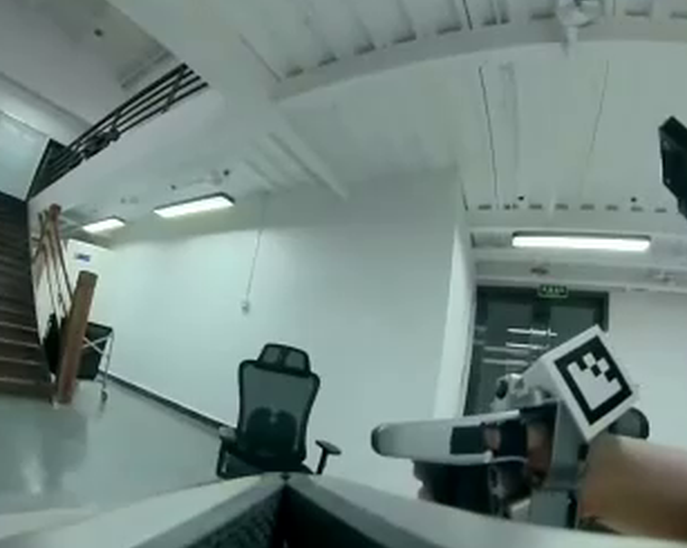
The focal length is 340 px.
[request] Estimate depth: point [350, 240]. Round it.
[reply] roughly 10 ft
[request] Point [459, 271]: less than 5 ft from camera? Return a boolean.
[reply] false
[request] So how far away from us is point [206, 108] in this picture? Round it.
[reply] roughly 8 ft
[request] What's the range from the camera to point [321, 54]? Round it.
[reply] roughly 6 ft
[request] Tell me the distance between the camera and point [121, 155]. Round it.
[reply] roughly 10 ft
[request] Compute the depth of point [455, 323] in camera coordinates. Round it.
[reply] roughly 9 ft
[request] Less than 0.3 ft from the camera: is that where point [553, 376] is? Return a boolean.
[reply] false
[request] Distance, point [553, 376] to point [455, 323]? Round it.
[reply] roughly 9 ft
